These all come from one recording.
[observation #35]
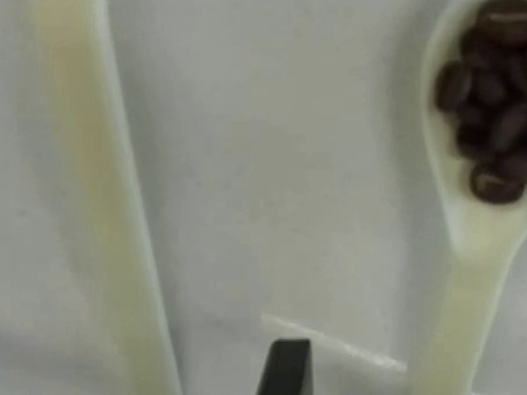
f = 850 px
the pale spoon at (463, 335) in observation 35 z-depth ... 0.177m.
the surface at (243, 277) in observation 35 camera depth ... 0.178m.
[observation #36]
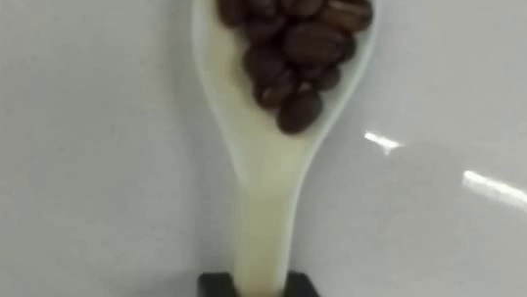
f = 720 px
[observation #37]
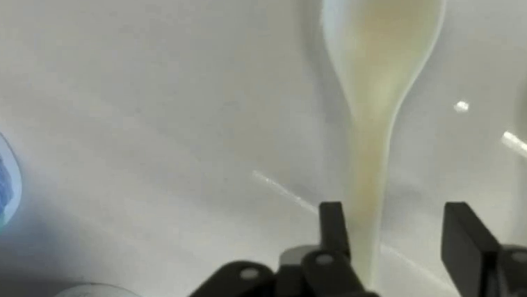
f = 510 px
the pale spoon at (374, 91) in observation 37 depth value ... 0.162m.
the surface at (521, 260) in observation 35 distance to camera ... 0.171m.
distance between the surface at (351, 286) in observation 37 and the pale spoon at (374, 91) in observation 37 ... 0.073m.
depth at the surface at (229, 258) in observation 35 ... 0.177m.
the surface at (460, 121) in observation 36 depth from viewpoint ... 0.165m.
